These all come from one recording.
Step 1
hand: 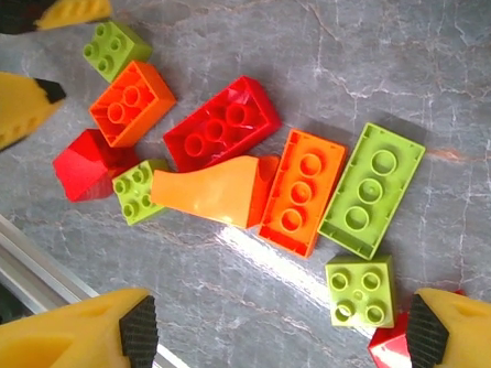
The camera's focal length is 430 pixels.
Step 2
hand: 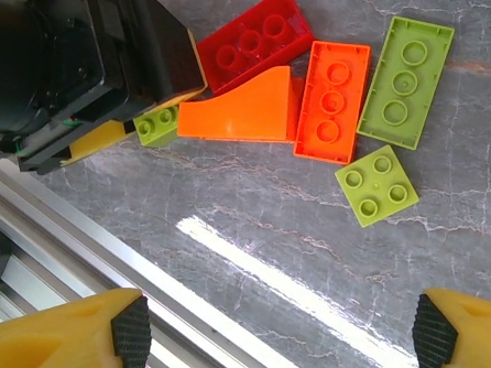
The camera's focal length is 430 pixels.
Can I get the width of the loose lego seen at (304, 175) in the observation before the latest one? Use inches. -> 1.2 in
